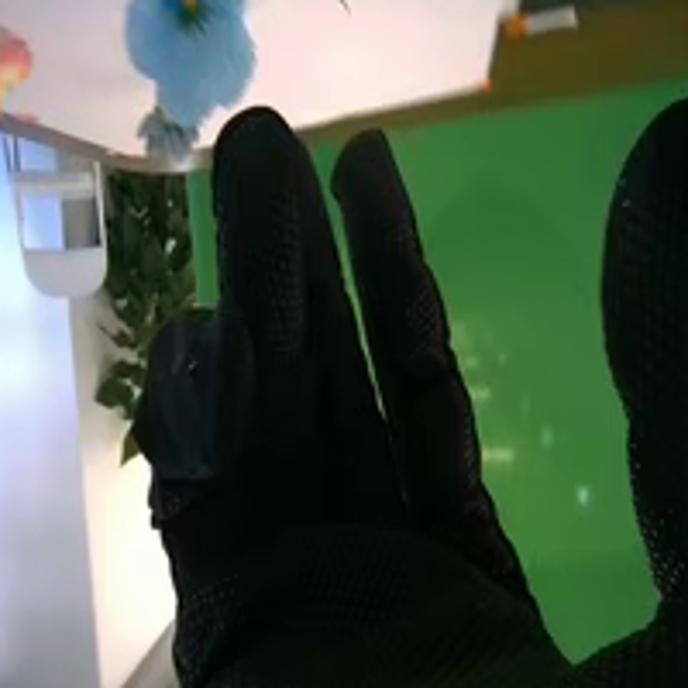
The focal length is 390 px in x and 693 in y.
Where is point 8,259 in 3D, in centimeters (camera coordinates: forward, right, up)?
(256.1, -215.3, 30.4)

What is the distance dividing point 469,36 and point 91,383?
306.9cm

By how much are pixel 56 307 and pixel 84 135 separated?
2.819 metres

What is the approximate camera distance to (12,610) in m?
2.718

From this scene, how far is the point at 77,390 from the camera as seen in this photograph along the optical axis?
2.600 metres

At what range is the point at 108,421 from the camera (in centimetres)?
280.2

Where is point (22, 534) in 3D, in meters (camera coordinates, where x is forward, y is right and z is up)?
(2.671, -2.166, -0.725)

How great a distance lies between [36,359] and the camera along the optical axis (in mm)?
2589

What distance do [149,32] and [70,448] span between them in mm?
3023

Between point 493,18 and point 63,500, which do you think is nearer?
point 493,18

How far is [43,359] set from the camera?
2586 millimetres

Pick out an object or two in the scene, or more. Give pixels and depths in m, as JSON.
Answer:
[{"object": "frilly blue flower", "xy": [194, 53], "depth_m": 0.158}]

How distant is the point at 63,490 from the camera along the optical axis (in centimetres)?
261.7

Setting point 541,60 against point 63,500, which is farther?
point 63,500

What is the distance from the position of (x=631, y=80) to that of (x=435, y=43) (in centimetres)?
17.5

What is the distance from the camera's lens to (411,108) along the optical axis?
0.969 feet

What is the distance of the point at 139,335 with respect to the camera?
108.99 inches
